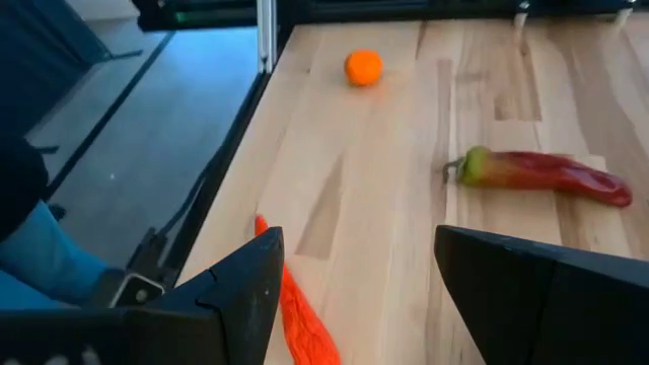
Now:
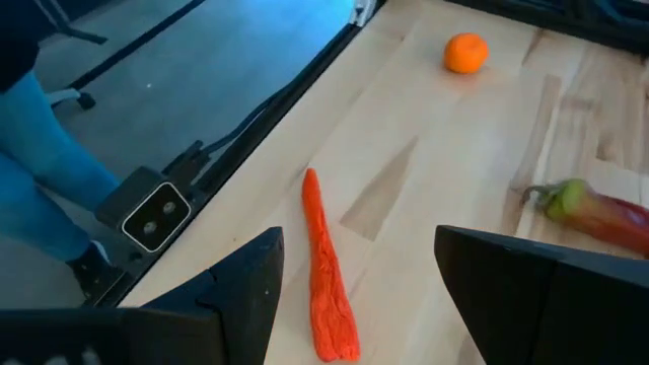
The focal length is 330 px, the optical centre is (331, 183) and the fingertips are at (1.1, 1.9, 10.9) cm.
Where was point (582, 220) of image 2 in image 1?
[491, 179]
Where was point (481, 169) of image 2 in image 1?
[404, 163]
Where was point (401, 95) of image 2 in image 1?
[319, 121]
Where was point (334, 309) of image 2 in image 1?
[305, 332]
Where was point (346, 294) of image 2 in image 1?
[316, 314]
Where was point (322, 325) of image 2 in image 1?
[299, 350]
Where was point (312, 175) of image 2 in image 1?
[261, 220]
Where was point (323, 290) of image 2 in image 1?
[293, 320]
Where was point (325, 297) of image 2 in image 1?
[295, 325]
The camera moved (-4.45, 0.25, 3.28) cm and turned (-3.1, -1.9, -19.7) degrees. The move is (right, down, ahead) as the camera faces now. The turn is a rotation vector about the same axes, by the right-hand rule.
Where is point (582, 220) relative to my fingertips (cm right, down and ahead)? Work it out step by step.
Same point in image 1: (491, 179)
Lens distortion: small
Corrected for the turn = (491, 179) rotated by (3.1, 1.9, 19.7) degrees = (499, 218)
Shift in x = 499 - 582 = -83 px
Pixels from centre = 499 - 331 = 168 px
Depth = (focal length * move right - pixels from centre * move ahead) / shift = (330 * (-4.45) - 168 * 3.28) / (-83) = (-1468.5 - 551.04) / (-83) = -2019.54 / (-83) = 24.3 cm
Right of the camera ~ 18.7 cm
Down from the camera ~ 2.8 cm
Offset = (right, down, depth) - fingertips = (18.7, 2.8, 24.3) - (1.1, 1.9, 10.9) = (17.6, 0.9, 13.4) cm
If I closed now, would that point be between the fingertips? no
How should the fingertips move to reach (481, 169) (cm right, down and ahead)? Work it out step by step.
Same point in image 1: (404, 163)
Lens distortion: small
Corrected for the turn = (404, 163) rotated by (3.1, 1.9, 19.7) degrees = (421, 173)
Shift in x = 421 - 481 = -60 px
Pixels from centre = 421 - 331 = 90 px
Depth = (focal length * move right - pixels from centre * move ahead) / shift = (330 * (-4.45) - 90 * 3.28) / (-60) = (-1468.5 - 295.2) / (-60) = -1763.7 / (-60) = 29.4 cm
Right of the camera = (x - centre x) * depth / focal length = (481 - 331) * 29.4 / 330 = 13.4 cm
Down from the camera = (y - centre y) * depth / focal length = (169 - 183) * 29.4 / 330 = -1.2 cm
Offset = (right, down, depth) - fingertips = (13.4, -1.2, 29.4) - (1.1, 1.9, 10.9) = (12.3, -3.1, 18.5) cm
If I closed now, would that point be between the fingertips? no
